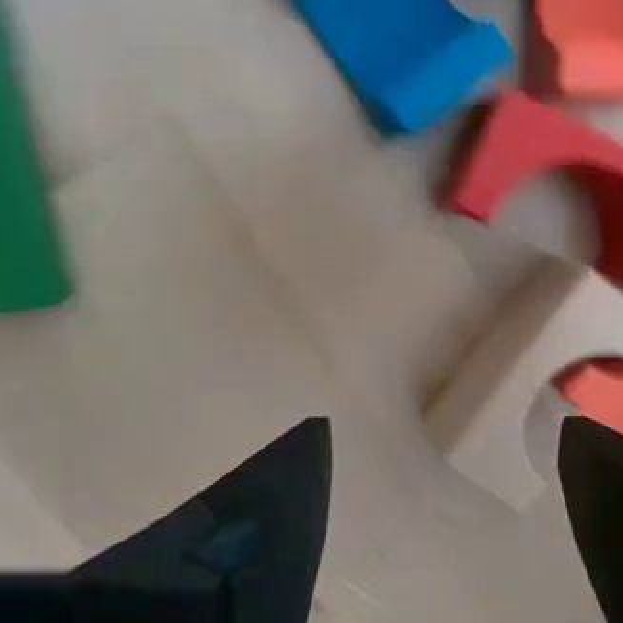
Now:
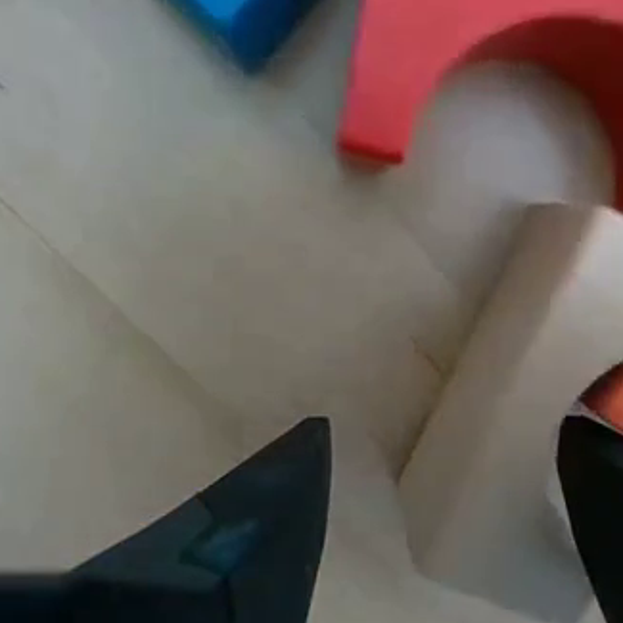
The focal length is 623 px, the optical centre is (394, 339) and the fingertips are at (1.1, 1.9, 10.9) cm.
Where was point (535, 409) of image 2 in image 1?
[524, 384]
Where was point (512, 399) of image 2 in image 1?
[512, 377]
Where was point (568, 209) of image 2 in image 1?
[568, 264]
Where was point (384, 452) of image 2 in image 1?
[415, 395]
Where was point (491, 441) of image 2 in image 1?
[493, 404]
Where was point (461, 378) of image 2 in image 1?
[479, 355]
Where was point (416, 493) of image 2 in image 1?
[437, 425]
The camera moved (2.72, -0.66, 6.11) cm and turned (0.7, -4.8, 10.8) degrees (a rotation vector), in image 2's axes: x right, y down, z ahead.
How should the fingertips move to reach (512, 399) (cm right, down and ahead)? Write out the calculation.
Same point in image 1: (512, 377)
Lens distortion: small
Corrected for the turn = (512, 377) rotated by (-0.7, 4.8, -10.8) degrees = (573, 357)
Shift in x = 573 - 512 = 61 px
Pixels from centre = 573 - 394 = 179 px
Depth = (focal length * move right - pixels from centre * move ahead) / shift = (623 * 2.72 - 179 * 6.11) / 61 = (1694.56 - 1093.69) / 61 = 600.87 / 61 = 9.9 cm
Right of the camera = (x - centre x) * depth / focal length = (512 - 394) * 9.9 / 623 = 1.9 cm
Down from the camera = (y - centre y) * depth / focal length = (399 - 339) * 9.9 / 623 = 1.0 cm
From the fingertips = (right, down, depth) - fingertips = (1.9, 1.0, 9.9) - (1.1, 1.9, 10.9) = (0.8, -0.9, -1.0) cm
Between the fingers? maybe
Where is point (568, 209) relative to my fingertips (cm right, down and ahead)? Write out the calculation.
Same point in image 1: (568, 264)
Lens distortion: small
Corrected for the turn = (568, 264) rotated by (-0.7, 4.8, -10.8) degrees = (608, 233)
Shift in x = 608 - 568 = 40 px
Pixels from centre = 608 - 394 = 214 px
Depth = (focal length * move right - pixels from centre * move ahead) / shift = (623 * 2.72 - 214 * 6.11) / 40 = (1694.56 - 1307.54) / 40 = 387.02 / 40 = 9.7 cm
Right of the camera = (x - centre x) * depth / focal length = (568 - 394) * 9.7 / 623 = 2.7 cm
Down from the camera = (y - centre y) * depth / focal length = (209 - 339) * 9.7 / 623 = -2.0 cm
From the fingertips = (right, down, depth) - fingertips = (2.7, -2.0, 9.7) - (1.1, 1.9, 10.9) = (1.6, -3.9, -1.2) cm
Between the fingers? no
